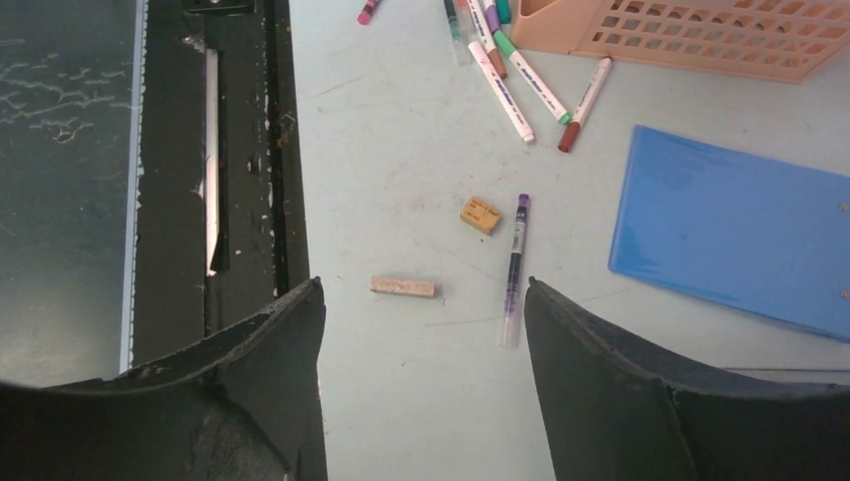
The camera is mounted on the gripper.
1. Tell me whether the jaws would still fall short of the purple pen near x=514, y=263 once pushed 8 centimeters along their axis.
yes
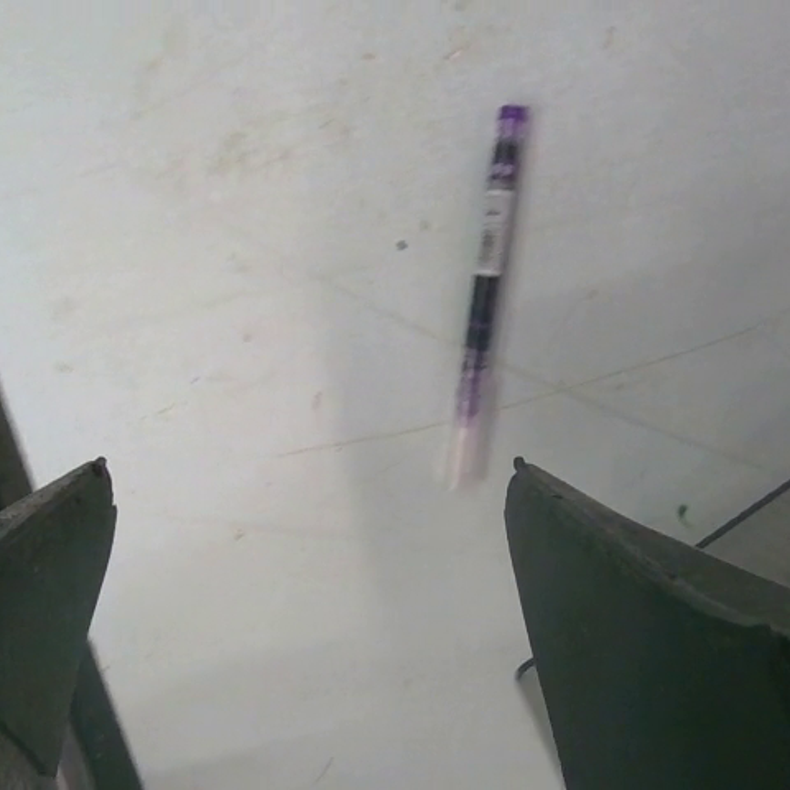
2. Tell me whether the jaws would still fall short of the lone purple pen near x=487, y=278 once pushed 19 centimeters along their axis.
no
